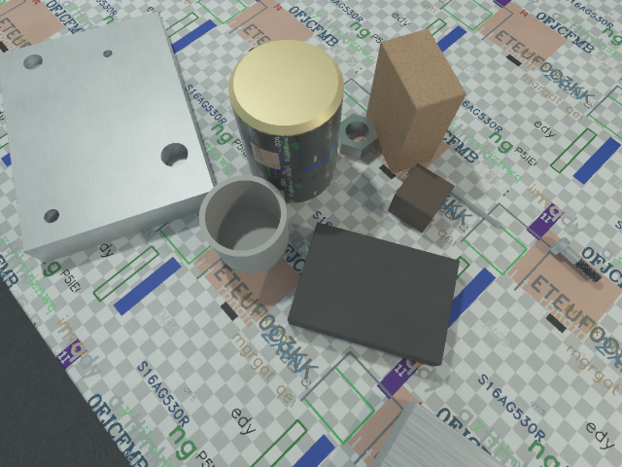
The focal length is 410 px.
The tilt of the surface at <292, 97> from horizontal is 0°.
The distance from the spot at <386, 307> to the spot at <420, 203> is 8 cm.
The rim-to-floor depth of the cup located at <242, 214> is 5 cm.
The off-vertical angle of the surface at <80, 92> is 90°.
